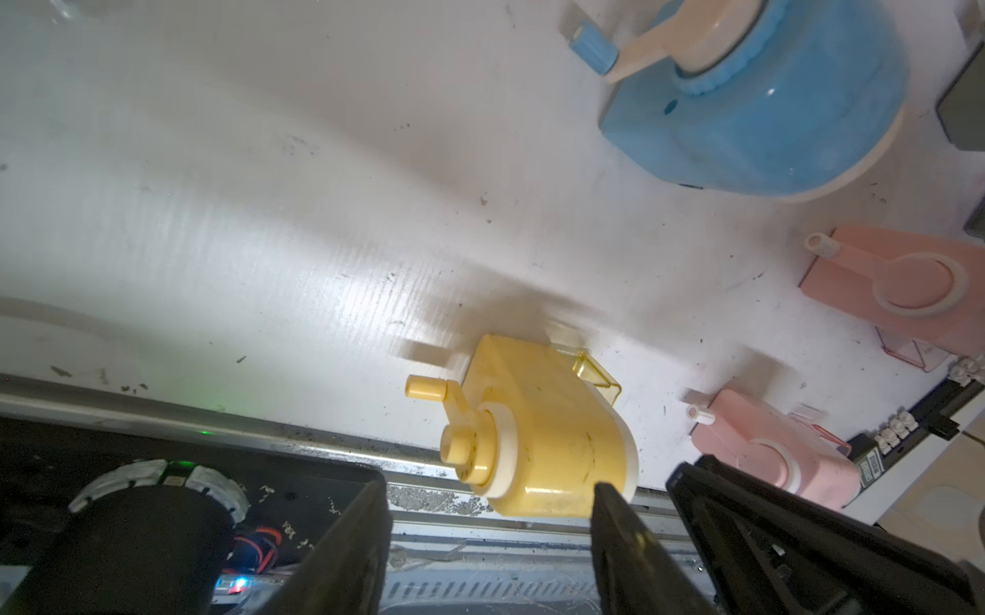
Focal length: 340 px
The blue sharpener near column 763, row 106 — how much sideways and how much up or down to line up in centimetres? Count left and down as positive.
Answer: -8.1, -9.2
